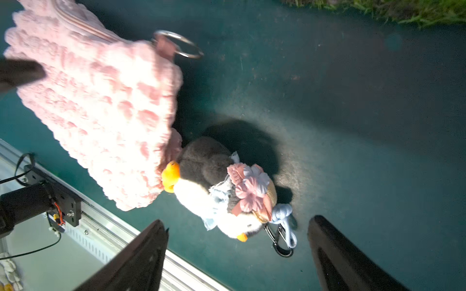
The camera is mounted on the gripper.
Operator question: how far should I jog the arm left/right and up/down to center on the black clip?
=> 2.3 in right and 4.7 in down
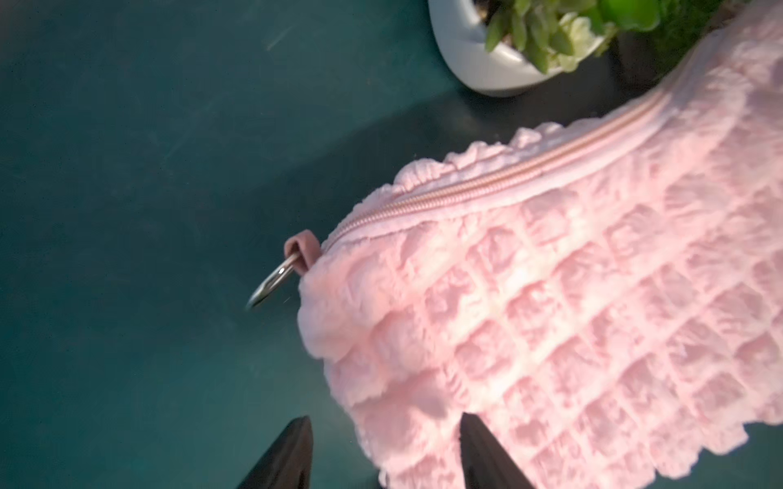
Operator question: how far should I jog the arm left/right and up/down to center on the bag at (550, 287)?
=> 2.6 in right and 1.1 in up
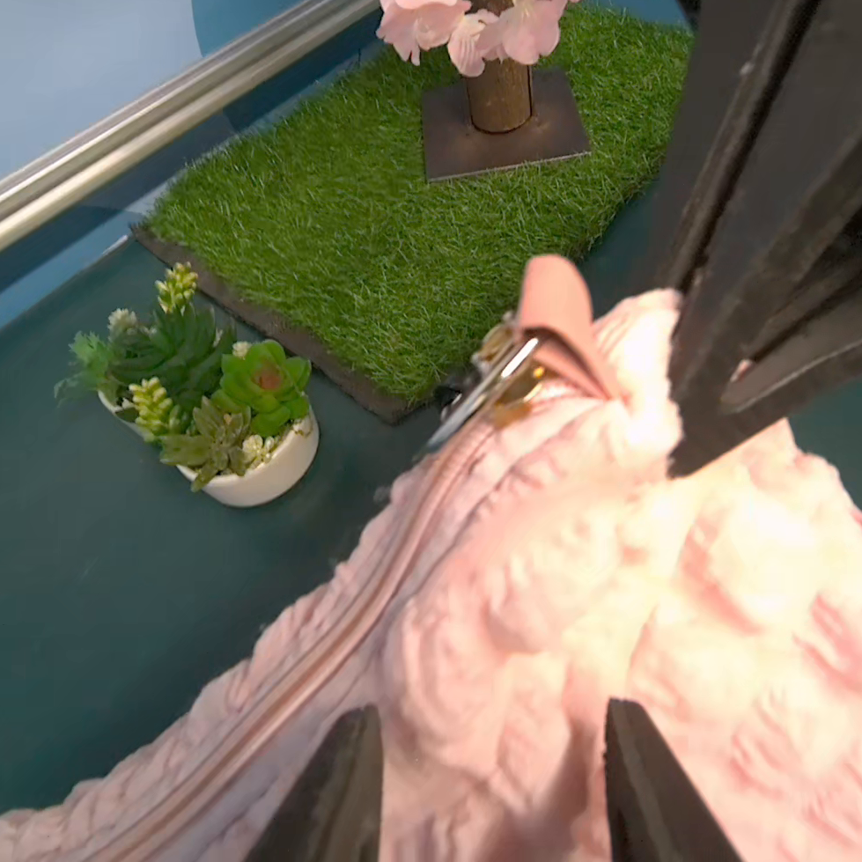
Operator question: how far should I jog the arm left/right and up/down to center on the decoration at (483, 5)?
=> 0.2 in left and 4.2 in up
